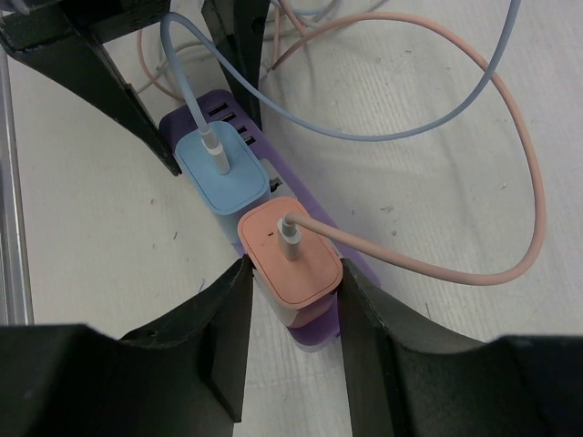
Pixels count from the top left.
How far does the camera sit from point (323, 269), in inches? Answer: 5.0in
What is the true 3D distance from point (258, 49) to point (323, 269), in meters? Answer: 0.118m
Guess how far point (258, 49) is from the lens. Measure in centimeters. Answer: 17.7cm
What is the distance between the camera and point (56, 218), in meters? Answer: 0.270m
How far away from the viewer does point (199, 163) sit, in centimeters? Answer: 14.7cm
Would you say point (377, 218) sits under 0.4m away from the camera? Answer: yes
